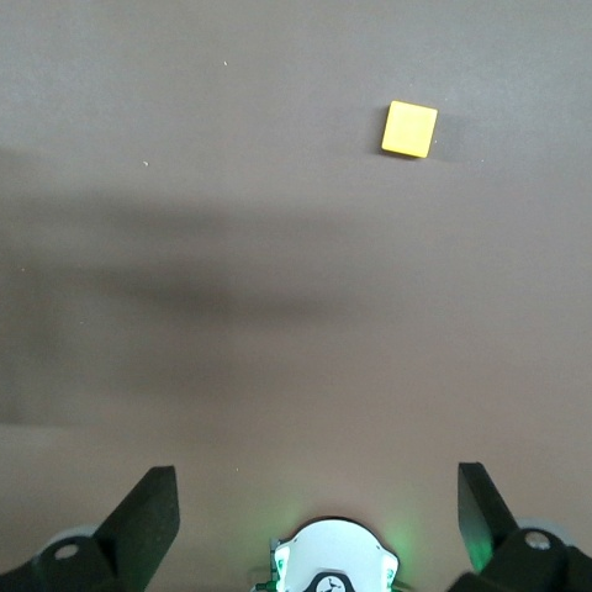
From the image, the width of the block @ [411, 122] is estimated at 0.05 m.
